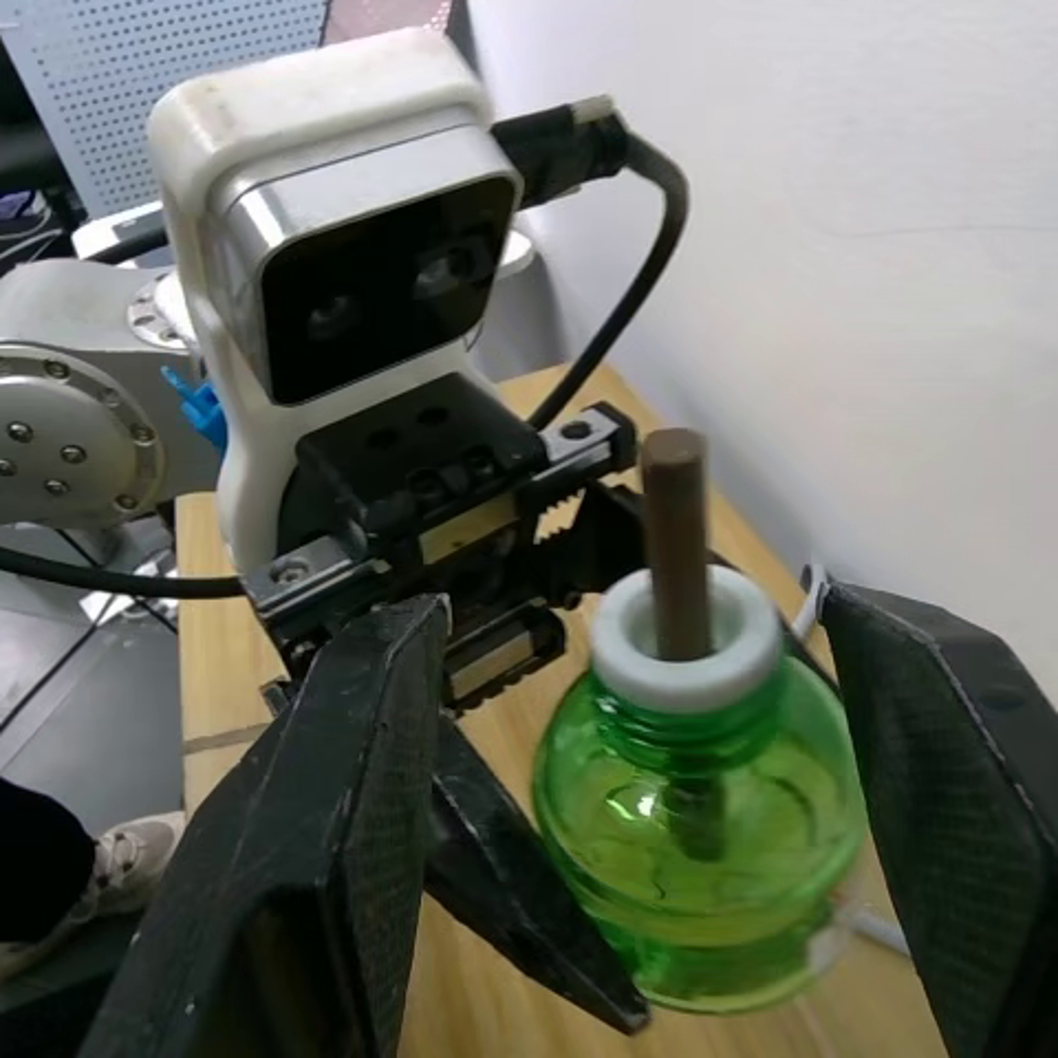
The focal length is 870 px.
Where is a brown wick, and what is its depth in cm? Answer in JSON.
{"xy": [675, 541], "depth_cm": 9.7}
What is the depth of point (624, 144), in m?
0.149
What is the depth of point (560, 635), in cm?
17.9
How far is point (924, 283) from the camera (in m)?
0.315
